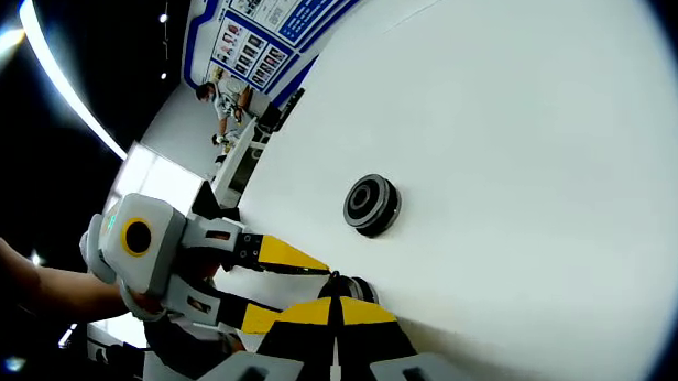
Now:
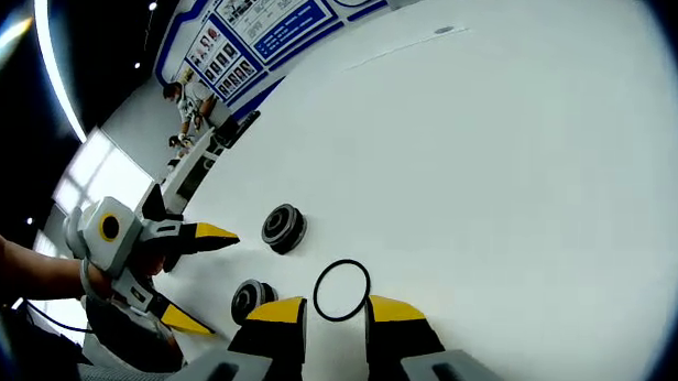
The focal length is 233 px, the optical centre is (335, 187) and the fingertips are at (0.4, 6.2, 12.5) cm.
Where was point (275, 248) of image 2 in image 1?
[365, 231]
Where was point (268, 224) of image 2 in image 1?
[351, 202]
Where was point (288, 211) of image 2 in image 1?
[378, 183]
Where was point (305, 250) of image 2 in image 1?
[402, 229]
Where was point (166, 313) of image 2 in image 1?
[247, 318]
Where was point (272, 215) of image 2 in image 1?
[355, 190]
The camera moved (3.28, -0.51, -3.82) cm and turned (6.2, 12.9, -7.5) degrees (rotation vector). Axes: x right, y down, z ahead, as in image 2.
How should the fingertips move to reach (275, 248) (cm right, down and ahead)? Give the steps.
Same point in image 1: (365, 231)
Lens distortion: too large to triangulate
Estimated depth ≈ 19.8 cm
Right of the camera ≈ -5.4 cm
Down from the camera ≈ 5.4 cm
Offset = (right, down, depth) - fingertips = (-5.4, 5.4, 19.8) - (0.4, 6.2, 12.5) = (-5.8, -0.8, 7.3) cm
Between the fingers? no
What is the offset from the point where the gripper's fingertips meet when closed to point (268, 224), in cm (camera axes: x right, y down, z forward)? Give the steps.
Same point in image 1: (351, 202)
Lens distortion: too large to triangulate
Estimated depth ≈ 20.6 cm
Right of the camera ≈ -6.2 cm
Down from the camera ≈ 3.3 cm
Offset = (right, down, depth) - fingertips = (-6.2, 3.3, 20.6) - (0.4, 6.2, 12.5) = (-6.6, -2.9, 8.1) cm
Between the fingers? no
